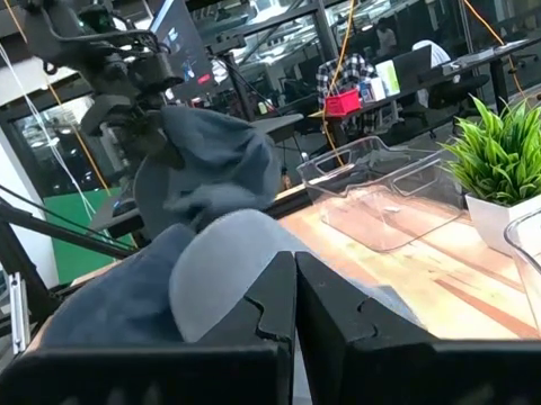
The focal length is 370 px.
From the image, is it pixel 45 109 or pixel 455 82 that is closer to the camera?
pixel 455 82

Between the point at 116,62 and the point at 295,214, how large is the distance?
0.45m

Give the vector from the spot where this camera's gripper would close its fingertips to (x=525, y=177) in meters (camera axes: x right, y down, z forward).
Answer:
(0.236, -0.043, 0.245)

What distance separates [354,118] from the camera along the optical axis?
2381mm

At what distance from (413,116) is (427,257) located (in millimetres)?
2705

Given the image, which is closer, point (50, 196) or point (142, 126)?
point (142, 126)

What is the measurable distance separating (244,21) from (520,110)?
337.1cm

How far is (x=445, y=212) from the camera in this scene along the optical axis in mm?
516

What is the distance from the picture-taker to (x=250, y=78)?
344.5cm

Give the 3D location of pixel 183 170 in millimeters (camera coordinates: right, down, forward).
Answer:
(-115, -42, 481)

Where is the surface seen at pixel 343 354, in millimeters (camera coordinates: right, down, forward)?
(12, 26, 62)

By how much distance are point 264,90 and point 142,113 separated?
3.18 metres

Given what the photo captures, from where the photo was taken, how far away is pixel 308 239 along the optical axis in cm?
63.3

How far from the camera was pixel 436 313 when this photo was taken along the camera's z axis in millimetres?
360

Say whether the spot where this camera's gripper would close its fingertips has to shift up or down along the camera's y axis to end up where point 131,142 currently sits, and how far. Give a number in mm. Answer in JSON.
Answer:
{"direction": "up", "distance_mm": 97}

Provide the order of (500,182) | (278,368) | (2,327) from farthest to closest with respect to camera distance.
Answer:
(2,327)
(500,182)
(278,368)

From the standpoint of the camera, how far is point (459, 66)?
246.3cm

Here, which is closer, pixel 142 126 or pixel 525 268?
pixel 525 268

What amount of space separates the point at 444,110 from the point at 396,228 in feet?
9.89

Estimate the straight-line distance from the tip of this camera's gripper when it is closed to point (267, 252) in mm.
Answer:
32

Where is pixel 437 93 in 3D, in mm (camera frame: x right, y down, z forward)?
(1301, -845, 2872)

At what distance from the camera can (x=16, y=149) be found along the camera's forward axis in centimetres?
325.5

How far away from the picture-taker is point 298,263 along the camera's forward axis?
0.10 metres

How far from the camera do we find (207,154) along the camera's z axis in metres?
0.47

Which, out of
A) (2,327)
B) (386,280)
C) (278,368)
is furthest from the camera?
(2,327)

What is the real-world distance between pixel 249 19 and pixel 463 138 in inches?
132.13

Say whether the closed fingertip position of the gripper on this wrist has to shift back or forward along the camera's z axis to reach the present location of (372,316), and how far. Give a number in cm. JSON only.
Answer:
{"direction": "back", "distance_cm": 4.2}
